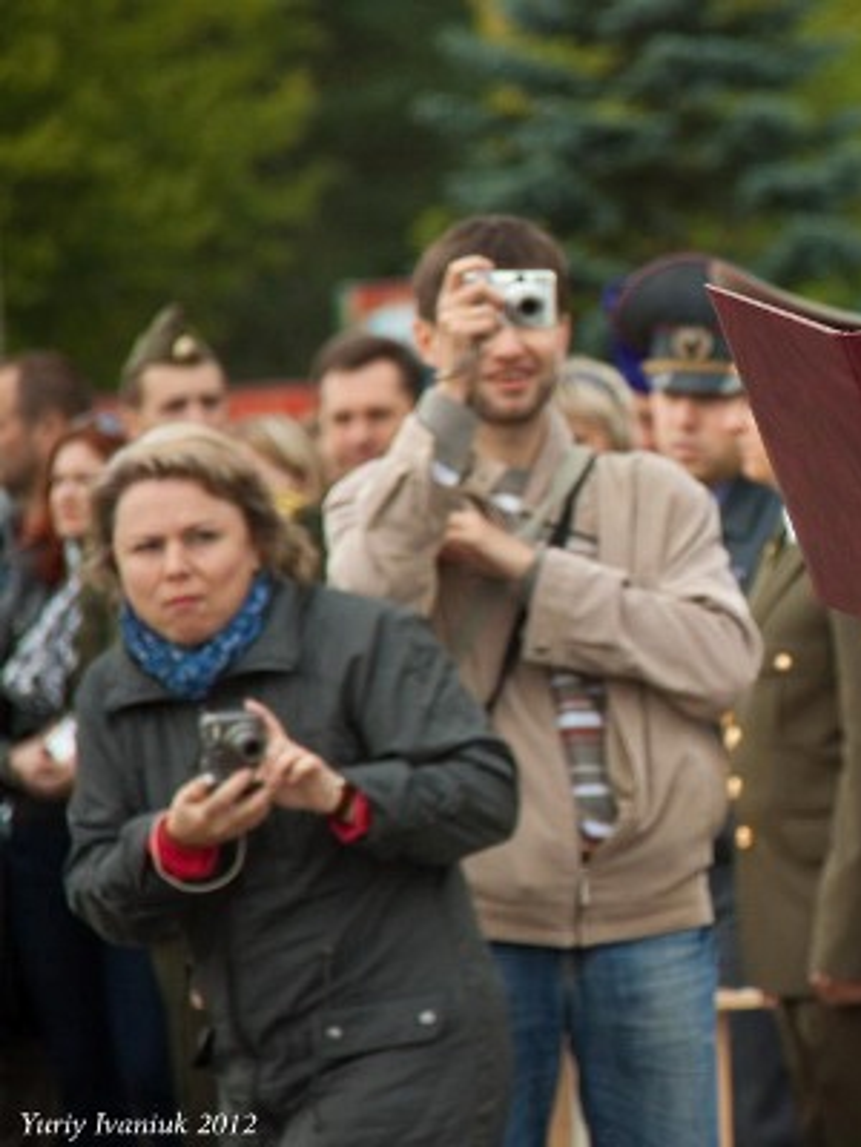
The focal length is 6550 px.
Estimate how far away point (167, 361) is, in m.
18.375
